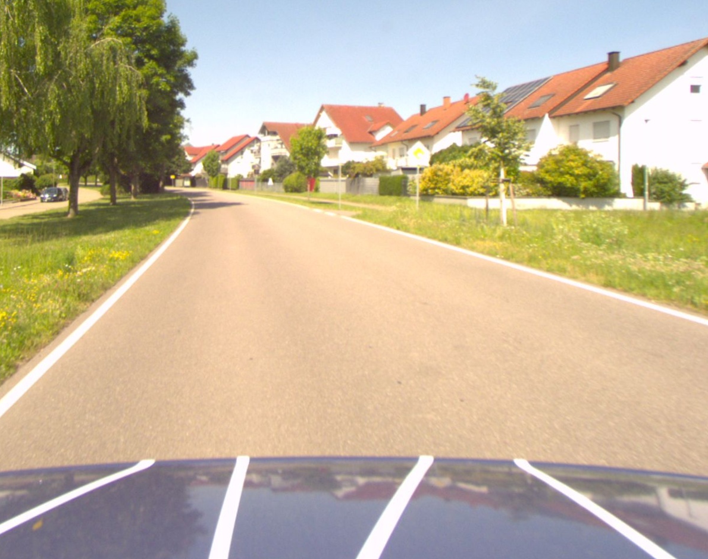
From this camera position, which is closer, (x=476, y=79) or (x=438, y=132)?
(x=476, y=79)

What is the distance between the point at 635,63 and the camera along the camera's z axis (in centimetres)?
4072

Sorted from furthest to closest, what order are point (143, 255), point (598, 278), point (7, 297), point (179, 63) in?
point (179, 63) > point (143, 255) > point (598, 278) > point (7, 297)

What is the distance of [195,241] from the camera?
14.8m

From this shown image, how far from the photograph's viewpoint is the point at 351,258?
11.5 metres

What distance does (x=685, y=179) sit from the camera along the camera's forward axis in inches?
1317

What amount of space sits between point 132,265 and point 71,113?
9301 millimetres

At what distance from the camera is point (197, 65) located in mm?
27665

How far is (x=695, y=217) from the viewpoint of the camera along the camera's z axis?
94.3 feet

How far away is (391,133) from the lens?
7103 centimetres

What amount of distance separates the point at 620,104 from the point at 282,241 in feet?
97.0

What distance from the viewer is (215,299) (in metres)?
7.69

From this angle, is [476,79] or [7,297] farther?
[476,79]

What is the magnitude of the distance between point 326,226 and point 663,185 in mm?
22902

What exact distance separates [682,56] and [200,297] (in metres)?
39.4

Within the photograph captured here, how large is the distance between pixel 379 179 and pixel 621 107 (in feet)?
53.8

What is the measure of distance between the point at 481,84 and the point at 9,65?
13715 millimetres

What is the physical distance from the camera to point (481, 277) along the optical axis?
31.4 ft

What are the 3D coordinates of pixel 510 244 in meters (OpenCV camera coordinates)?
(3.33, -0.87, 13.27)

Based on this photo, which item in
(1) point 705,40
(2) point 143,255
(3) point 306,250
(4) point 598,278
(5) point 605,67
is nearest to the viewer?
(4) point 598,278

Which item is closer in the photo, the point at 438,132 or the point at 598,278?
the point at 598,278

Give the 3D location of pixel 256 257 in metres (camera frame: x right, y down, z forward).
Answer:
(-2.19, -0.46, 11.65)

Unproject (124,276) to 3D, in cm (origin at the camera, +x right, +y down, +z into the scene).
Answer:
(-414, -1, 916)
